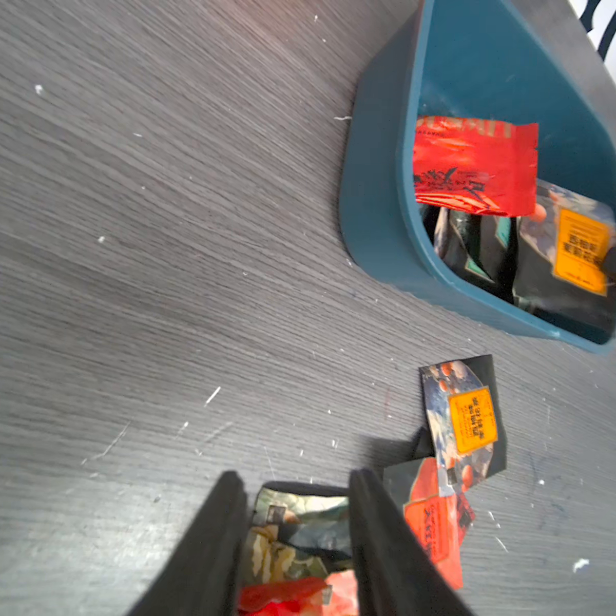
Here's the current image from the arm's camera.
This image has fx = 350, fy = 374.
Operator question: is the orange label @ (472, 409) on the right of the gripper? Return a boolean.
True
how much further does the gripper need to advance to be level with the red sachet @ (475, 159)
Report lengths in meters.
0.149 meters
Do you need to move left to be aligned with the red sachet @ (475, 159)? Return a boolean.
False
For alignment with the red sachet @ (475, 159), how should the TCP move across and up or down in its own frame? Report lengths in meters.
0.108 meters right, 0.066 meters up
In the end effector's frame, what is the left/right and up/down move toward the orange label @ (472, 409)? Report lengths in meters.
0.134 meters right, 0.092 meters down
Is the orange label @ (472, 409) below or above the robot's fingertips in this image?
Above
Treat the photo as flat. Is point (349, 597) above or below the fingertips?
Below
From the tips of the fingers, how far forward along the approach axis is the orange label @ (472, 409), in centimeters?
12.7 centimeters
